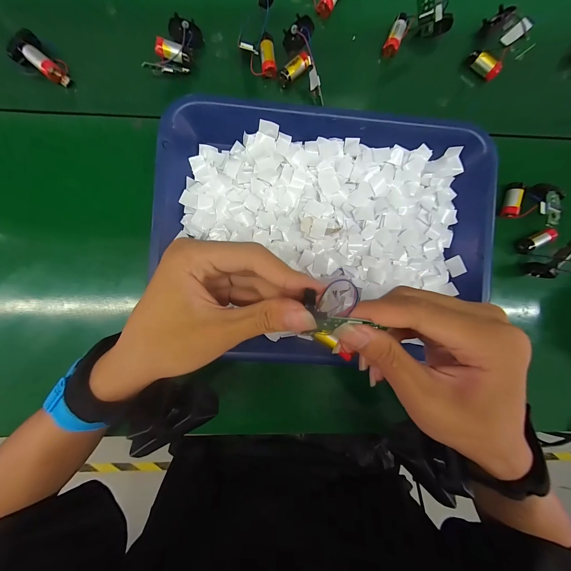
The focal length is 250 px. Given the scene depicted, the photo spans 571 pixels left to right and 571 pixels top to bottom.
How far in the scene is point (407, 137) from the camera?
0.853 ft

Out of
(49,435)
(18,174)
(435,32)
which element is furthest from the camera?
(18,174)

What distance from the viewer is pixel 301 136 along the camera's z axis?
10.22 inches

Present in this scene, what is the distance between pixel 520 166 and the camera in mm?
437

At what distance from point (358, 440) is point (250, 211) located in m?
0.311

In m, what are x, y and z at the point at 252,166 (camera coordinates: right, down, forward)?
(-0.035, -0.125, 0.263)

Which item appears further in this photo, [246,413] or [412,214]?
[246,413]

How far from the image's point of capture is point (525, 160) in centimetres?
43.1

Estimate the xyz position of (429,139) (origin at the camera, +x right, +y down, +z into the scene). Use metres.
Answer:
(0.149, -0.151, 0.259)

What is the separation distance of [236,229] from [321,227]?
87mm

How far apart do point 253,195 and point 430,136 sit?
19.1 centimetres

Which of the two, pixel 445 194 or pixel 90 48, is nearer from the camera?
pixel 445 194

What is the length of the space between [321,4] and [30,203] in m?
0.698

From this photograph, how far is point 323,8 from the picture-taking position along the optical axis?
0.886ft

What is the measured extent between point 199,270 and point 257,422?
0.279 metres

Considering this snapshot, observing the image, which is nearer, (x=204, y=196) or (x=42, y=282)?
(x=204, y=196)

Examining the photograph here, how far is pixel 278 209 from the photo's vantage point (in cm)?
26.2

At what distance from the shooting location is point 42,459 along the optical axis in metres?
0.185

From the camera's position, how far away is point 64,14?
608 mm

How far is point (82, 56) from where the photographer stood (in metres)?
0.664

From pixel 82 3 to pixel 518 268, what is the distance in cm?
108.4

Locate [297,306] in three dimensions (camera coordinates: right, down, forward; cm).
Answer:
(0.6, 1.1, 13.3)

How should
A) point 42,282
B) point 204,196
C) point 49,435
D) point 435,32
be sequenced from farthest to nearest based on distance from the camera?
1. point 42,282
2. point 435,32
3. point 204,196
4. point 49,435
